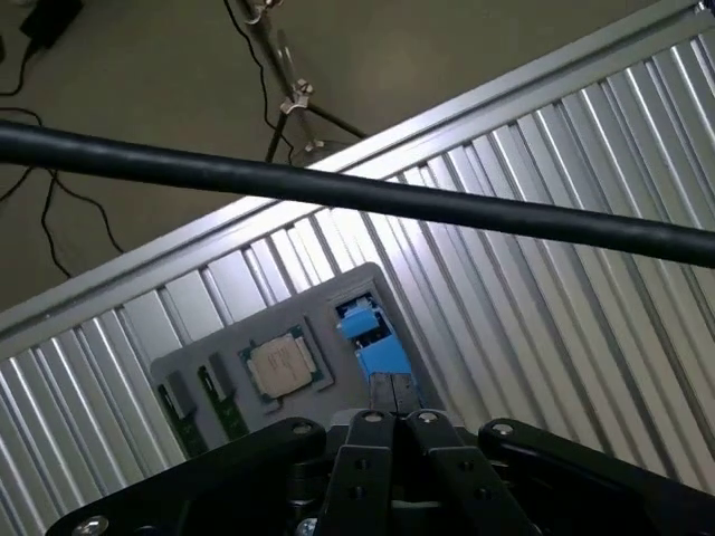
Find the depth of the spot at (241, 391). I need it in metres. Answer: 0.353 m.
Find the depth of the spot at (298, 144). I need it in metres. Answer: 1.100 m.
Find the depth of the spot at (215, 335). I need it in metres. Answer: 0.357 m.
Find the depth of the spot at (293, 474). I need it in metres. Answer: 0.099 m.
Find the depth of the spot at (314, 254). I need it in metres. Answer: 0.360 m.
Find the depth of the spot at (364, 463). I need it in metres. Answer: 0.087 m.
